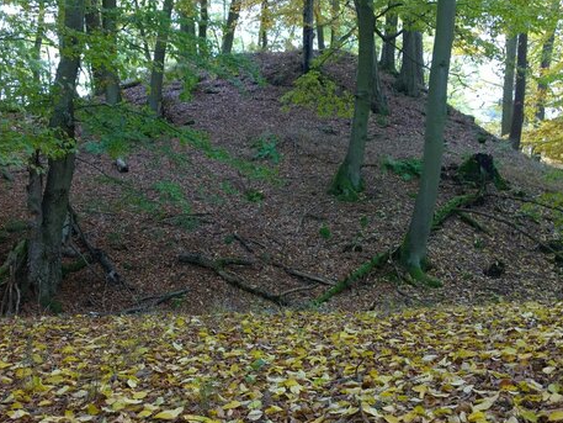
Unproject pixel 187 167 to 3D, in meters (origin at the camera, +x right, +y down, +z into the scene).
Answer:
(-2.32, -1.10, 12.81)

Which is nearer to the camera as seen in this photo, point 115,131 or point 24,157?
point 24,157

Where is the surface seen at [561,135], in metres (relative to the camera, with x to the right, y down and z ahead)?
(9.62, -2.64, 18.52)

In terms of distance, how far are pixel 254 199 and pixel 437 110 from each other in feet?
16.1

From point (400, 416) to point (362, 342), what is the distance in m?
1.79

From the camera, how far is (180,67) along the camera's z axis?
804cm

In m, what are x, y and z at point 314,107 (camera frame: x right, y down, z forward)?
(1.06, -3.32, 16.79)

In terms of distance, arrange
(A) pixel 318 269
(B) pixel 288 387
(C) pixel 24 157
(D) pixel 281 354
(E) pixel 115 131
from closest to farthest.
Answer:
(B) pixel 288 387 < (D) pixel 281 354 < (C) pixel 24 157 < (E) pixel 115 131 < (A) pixel 318 269

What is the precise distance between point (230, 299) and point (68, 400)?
5.03 metres

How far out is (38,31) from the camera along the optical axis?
6213mm

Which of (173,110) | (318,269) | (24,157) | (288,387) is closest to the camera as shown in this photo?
(288,387)

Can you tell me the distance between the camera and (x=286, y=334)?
5312mm

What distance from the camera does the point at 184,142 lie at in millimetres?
8675

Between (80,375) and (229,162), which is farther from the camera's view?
(229,162)

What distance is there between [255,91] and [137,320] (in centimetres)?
1264

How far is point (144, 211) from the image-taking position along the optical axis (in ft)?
37.1

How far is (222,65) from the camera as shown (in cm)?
841

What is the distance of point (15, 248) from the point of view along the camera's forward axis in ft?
28.0

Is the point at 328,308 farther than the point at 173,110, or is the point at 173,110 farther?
the point at 173,110

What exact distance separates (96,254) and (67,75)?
10.9ft

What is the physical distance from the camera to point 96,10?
732 cm

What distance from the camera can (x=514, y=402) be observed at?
287 cm

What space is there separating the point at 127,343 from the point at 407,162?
375 inches
